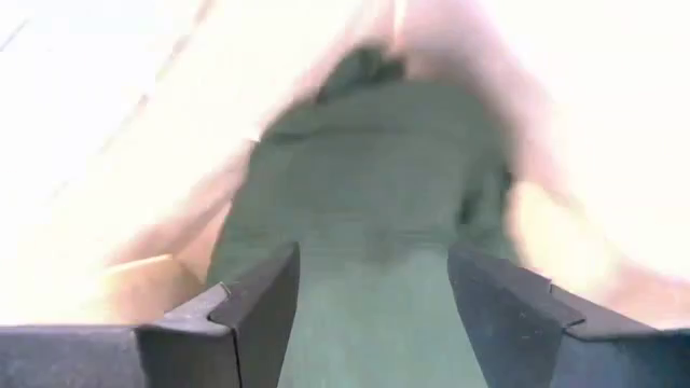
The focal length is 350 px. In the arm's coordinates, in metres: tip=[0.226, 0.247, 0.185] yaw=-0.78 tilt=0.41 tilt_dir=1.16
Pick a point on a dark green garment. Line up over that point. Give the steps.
Dark green garment: at (377, 182)
Where the gripper would land: (393, 230)
Error right in the image ~ -0.011 m
Error up in the image ~ 0.034 m
Image right, in the arm's axes = (cos(yaw), sin(yaw)) = (cos(-0.78), sin(-0.78)) = (0.711, -0.703)
Image up, in the arm's axes = (-sin(yaw), cos(yaw)) = (0.703, 0.711)
Move = error right * image right + error up * image up = -0.011 * (0.711, -0.703) + 0.034 * (0.703, 0.711) = (0.016, 0.032) m
New position = tip + move = (0.226, 0.247) + (0.016, 0.032) = (0.242, 0.279) m
Length of the move = sqrt(0.016**2 + 0.032**2) = 0.036 m
Lined up already (within 0.02 m)? 0.036 >= 0.02, so no
